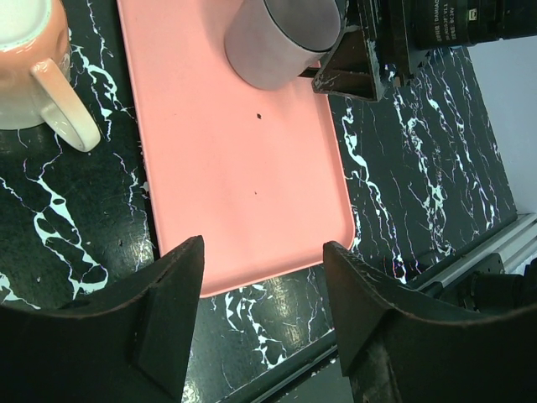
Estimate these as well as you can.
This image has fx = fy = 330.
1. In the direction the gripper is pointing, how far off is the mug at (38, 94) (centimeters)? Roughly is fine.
10 centimeters in the pointing direction.
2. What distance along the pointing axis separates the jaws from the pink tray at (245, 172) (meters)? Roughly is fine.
Around 0.15 meters to go.
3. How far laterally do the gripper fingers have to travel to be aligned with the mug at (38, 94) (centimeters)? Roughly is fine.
Just about 14 centimeters left.
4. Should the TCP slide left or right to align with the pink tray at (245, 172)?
Left, as far as I can tell.
